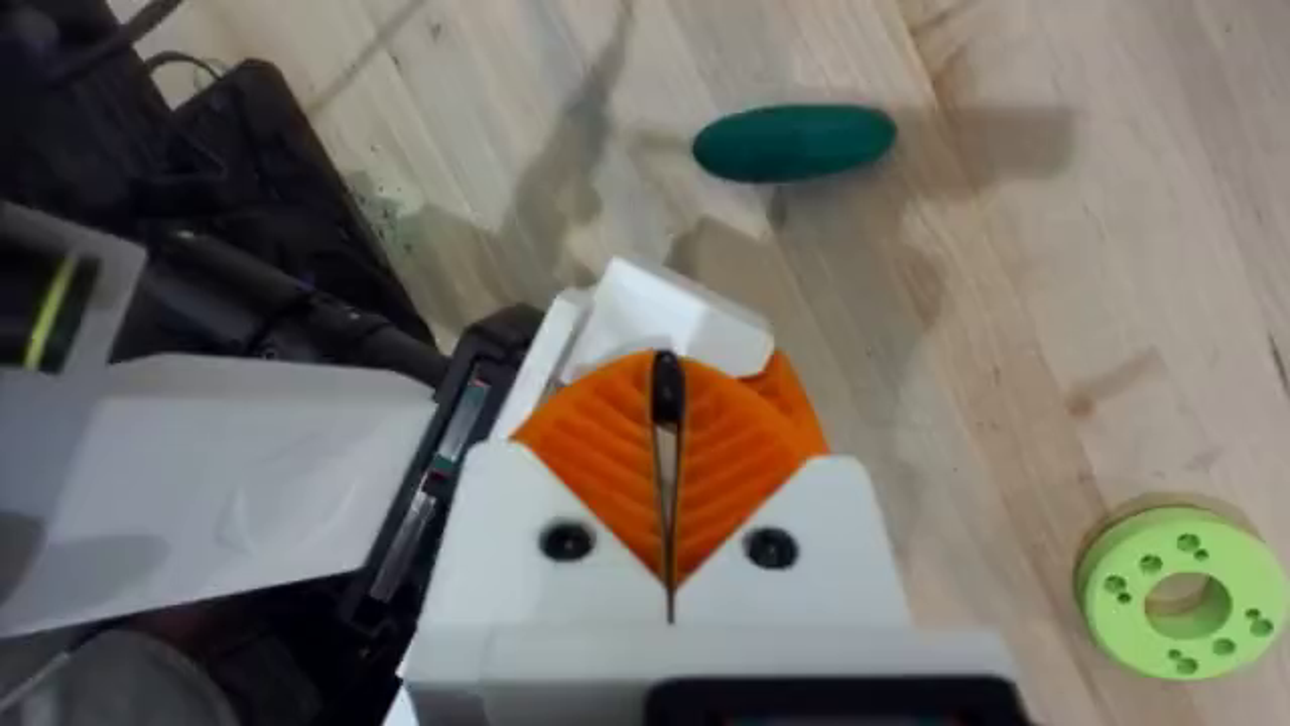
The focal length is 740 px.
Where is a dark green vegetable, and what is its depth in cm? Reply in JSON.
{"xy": [795, 142], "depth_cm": 33.9}
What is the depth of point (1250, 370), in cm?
34.4
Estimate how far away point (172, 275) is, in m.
0.210
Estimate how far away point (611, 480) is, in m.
0.133
